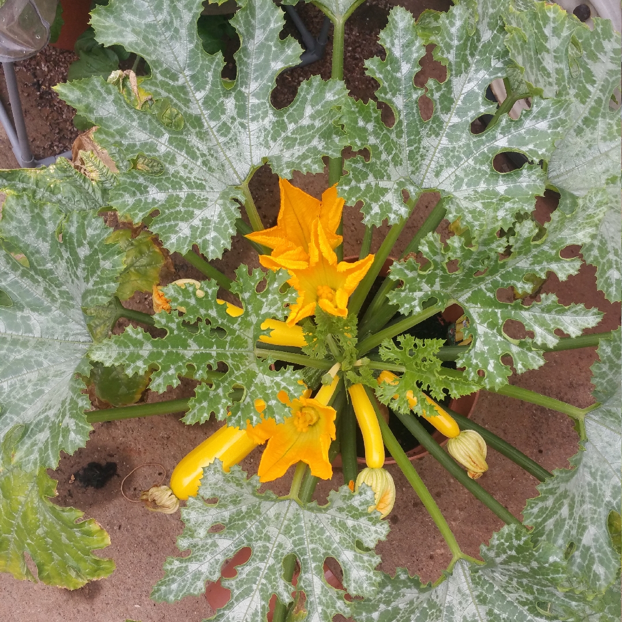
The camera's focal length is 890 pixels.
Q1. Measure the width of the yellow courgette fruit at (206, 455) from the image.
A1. ~47 millimeters

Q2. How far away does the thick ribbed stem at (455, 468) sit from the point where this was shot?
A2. ~1142 millimeters

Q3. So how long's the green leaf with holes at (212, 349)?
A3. ~227 millimeters

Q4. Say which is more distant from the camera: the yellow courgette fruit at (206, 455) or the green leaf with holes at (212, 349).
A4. the yellow courgette fruit

